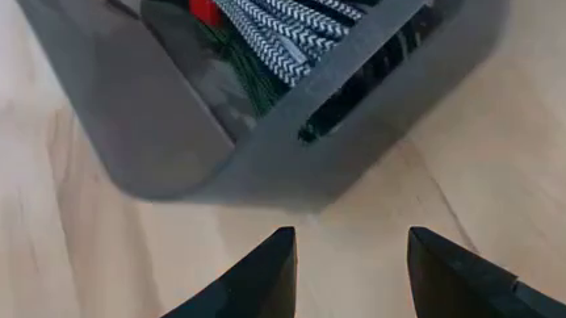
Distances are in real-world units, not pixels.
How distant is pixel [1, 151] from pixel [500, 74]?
12.1 inches
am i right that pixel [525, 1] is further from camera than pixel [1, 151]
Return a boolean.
False
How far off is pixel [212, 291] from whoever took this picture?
2.8 inches
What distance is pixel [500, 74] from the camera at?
6.5 inches
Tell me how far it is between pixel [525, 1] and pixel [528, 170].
2.8 inches
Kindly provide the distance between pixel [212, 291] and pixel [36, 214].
9.4 inches
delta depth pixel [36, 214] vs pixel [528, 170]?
4.6 inches
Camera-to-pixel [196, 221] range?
8.4 inches
